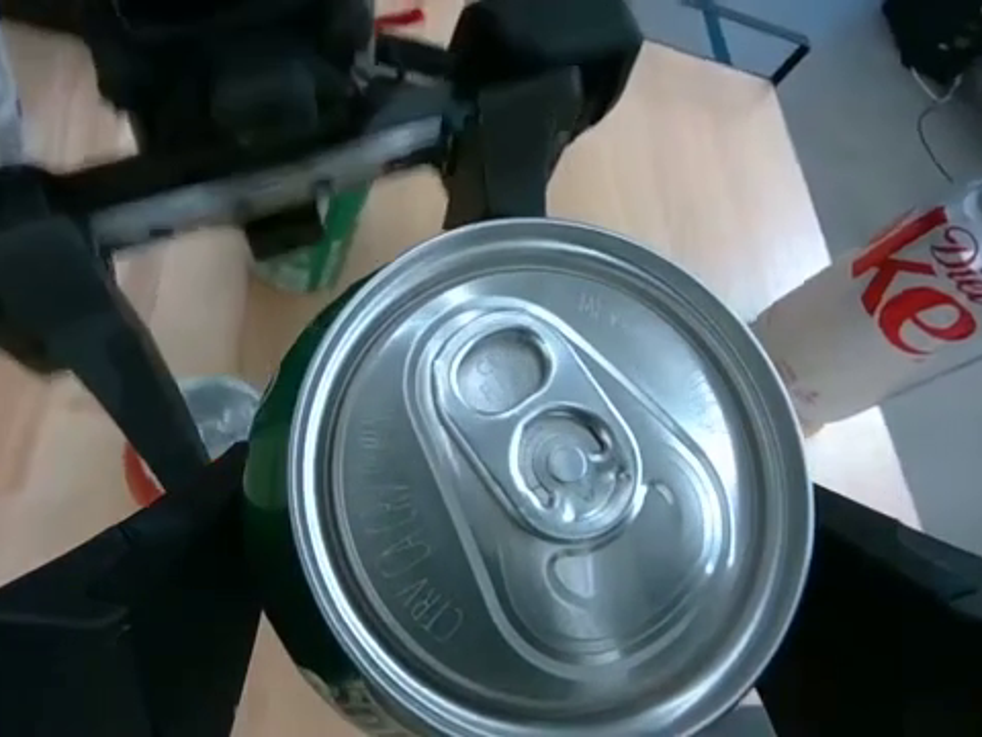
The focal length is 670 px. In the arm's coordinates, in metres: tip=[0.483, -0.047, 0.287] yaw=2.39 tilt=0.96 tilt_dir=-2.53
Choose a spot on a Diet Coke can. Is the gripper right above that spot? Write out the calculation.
Diet Coke can: pixel (972, 275)
Spot straight below the gripper: (505, 476)
Gap right in the image ≈ 0.195 m
Gap up in the image ≈ 0.111 m
Image right, in the arm's axes = (cos(yaw), sin(yaw)) = (cos(2.39), sin(2.39)) = (-0.731, 0.683)
Image up, in the arm's axes = (-sin(yaw), cos(yaw)) = (-0.683, -0.731)
Move = gap right × image right + gap up × image up = 0.195 × (-0.731, 0.683) + 0.111 × (-0.683, -0.731) = (-0.218, 0.052) m
Goal = tip + move = (0.483, -0.047) + (-0.218, 0.052) = (0.265, 0.005) m
Distance to move = √((-0.218)² + 0.052²) = 0.224 m
Lined up (within 0.02 m)? 0.224 ≥ 0.02, so no
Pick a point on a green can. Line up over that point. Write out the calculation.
Green can: pixel (301, 273)
Spot straight below the gripper: (505, 476)
Gap right in the image ≈ -0.031 m
Gap up in the image ≈ 0.221 m
Image right, in the arm's axes = (cos(yaw), sin(yaw)) = (cos(2.39), sin(2.39)) = (-0.731, 0.683)
Image up, in the arm's axes = (-sin(yaw), cos(yaw)) = (-0.683, -0.731)
Move = gap right × image right + gap up × image up = -0.031 × (-0.731, 0.683) + 0.221 × (-0.683, -0.731) = (-0.128, -0.183) m
Goal = tip + move = (0.483, -0.047) + (-0.128, -0.183) = (0.355, -0.230) m
Distance to move = √((-0.128)² + (-0.183)²) = 0.223 m
Lined up to begin with (within 0.02 m)? 0.223 ≥ 0.02, so no
